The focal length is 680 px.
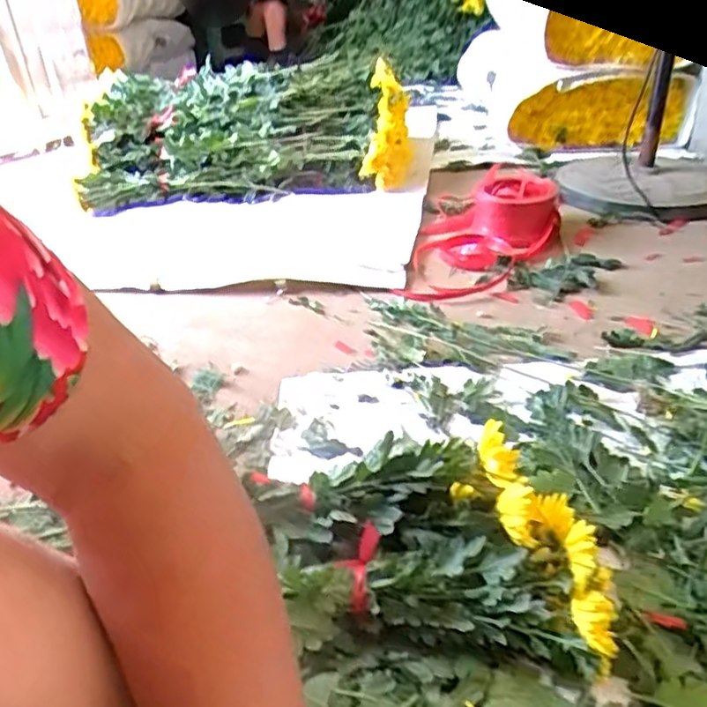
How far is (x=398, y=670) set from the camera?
60.5 centimetres

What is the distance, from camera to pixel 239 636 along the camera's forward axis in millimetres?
275

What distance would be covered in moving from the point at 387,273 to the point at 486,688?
854mm

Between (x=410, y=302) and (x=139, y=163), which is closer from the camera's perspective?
(x=410, y=302)

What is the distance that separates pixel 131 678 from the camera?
274 mm

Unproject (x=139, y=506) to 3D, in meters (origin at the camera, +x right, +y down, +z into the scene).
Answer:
(-0.090, 0.064, 0.283)

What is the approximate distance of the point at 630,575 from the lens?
0.69m

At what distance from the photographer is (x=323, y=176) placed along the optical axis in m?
1.62

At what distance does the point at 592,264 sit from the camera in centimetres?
128.2

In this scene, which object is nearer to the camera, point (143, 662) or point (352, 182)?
point (143, 662)

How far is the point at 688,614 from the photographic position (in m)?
0.64

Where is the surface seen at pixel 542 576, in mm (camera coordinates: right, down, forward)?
(172, 203, 617)

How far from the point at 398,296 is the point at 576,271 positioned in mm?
328

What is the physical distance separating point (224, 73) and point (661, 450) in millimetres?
1392

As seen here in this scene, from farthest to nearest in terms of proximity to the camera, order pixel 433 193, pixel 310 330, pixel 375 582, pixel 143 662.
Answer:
pixel 433 193 > pixel 310 330 > pixel 375 582 > pixel 143 662

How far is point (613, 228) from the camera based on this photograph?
4.522ft

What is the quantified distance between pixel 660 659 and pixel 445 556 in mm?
207

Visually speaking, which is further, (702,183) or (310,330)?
(702,183)

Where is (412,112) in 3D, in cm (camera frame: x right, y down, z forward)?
(17.9, -73.7, 207.0)

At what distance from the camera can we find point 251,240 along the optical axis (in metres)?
1.68

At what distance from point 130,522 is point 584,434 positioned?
25.96 inches

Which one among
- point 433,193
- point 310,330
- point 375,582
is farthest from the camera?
point 433,193

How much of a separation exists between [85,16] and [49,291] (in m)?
2.58
